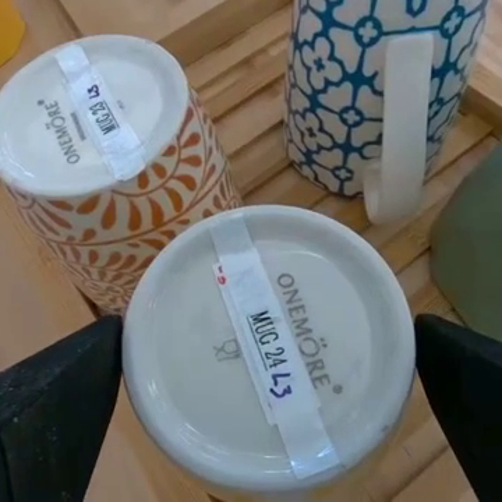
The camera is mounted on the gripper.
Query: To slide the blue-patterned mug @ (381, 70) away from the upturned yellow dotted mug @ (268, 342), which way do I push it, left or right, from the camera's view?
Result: Right
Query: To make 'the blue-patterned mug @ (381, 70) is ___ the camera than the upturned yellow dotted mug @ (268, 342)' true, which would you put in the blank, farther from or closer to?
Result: Farther from
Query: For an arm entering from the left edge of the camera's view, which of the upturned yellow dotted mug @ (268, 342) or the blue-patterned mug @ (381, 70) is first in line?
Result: The upturned yellow dotted mug
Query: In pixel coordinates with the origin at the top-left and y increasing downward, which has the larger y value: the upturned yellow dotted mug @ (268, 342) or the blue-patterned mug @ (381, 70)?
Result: The upturned yellow dotted mug
